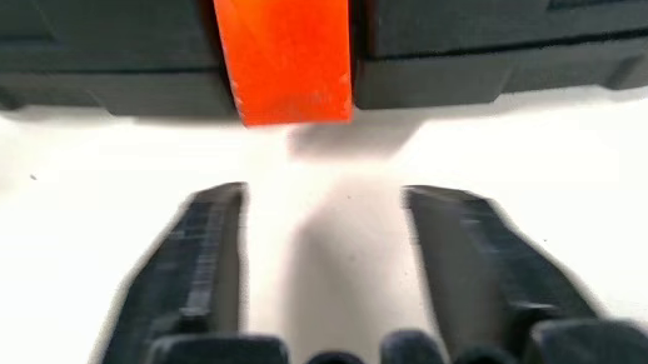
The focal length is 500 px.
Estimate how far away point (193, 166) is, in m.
0.145
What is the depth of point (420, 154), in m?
0.140
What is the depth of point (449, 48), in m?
0.113
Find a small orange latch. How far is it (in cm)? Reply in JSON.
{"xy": [287, 30], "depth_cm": 9.7}
